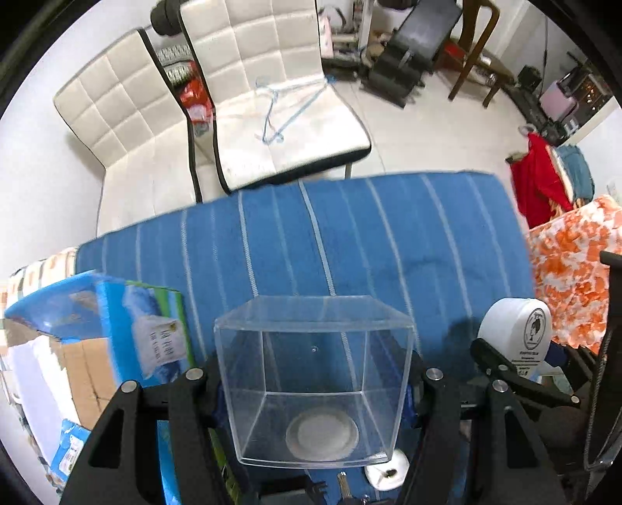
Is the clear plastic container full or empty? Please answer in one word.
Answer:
Empty
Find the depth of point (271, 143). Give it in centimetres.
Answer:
59.8
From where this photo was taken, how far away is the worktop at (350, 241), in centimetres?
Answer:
23.2
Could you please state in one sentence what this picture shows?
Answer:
The picture shows a transparent plastic container between black gripper jaws at a cloth-covered table, with white chairs in the room beyond.
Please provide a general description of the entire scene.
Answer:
A clear plastic container is held between black gripper jaws above a table covered with a blue striped cloth. Packaging lies to the left, and a white round container stands to the right. White padded chairs and assorted household items are visible on a pale floor beyond the table.
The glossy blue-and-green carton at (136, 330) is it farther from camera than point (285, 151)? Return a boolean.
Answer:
false
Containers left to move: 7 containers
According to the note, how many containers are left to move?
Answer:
7 containers
